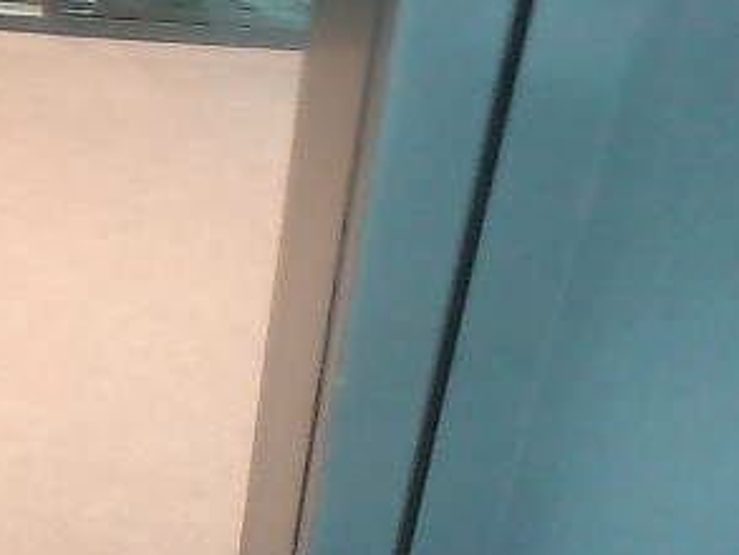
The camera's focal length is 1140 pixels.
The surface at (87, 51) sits 2420 mm from the camera.
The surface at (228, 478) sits 1395 mm from the camera.
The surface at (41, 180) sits 1930 mm from the camera.
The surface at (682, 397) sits 292 mm from the camera.
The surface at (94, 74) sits 2326 mm from the camera.
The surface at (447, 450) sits 280 mm from the camera.
